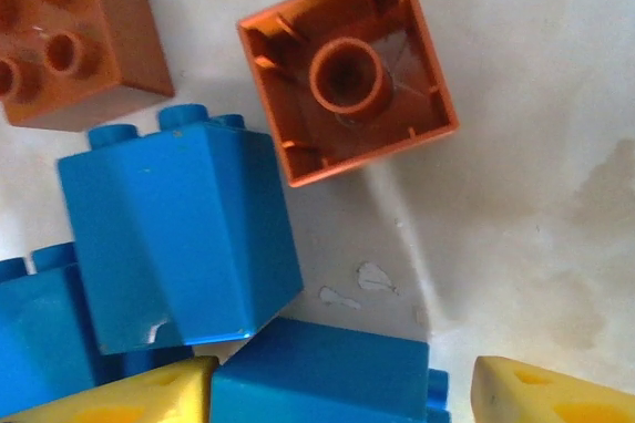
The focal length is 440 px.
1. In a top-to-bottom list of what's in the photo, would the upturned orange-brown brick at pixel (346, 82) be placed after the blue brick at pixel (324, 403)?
no
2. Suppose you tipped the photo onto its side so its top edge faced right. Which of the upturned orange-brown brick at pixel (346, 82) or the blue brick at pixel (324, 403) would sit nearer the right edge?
the upturned orange-brown brick
